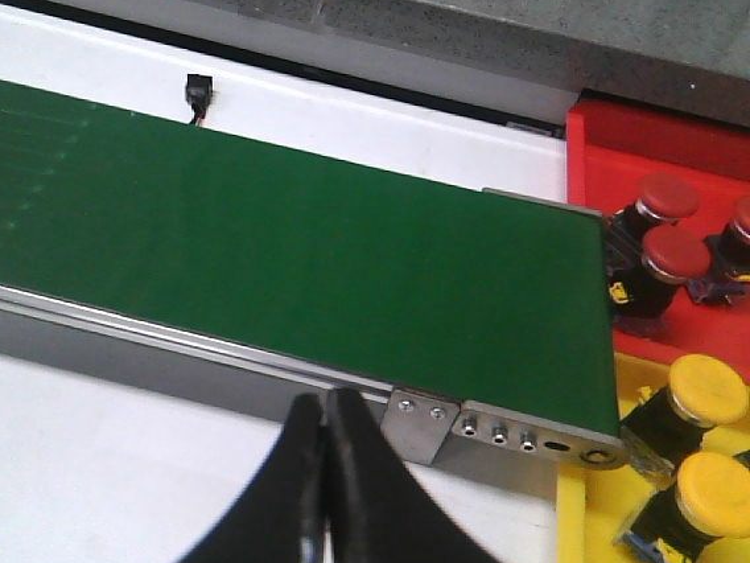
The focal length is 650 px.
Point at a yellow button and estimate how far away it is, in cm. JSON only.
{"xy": [711, 391], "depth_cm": 31.6}
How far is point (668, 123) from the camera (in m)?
0.522
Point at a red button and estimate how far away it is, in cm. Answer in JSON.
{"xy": [668, 197], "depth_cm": 40.3}
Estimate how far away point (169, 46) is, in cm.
58.2
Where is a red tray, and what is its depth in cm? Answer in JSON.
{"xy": [619, 142], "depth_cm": 54.3}
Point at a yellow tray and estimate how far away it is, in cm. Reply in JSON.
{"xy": [596, 501], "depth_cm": 35.4}
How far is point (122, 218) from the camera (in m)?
0.358
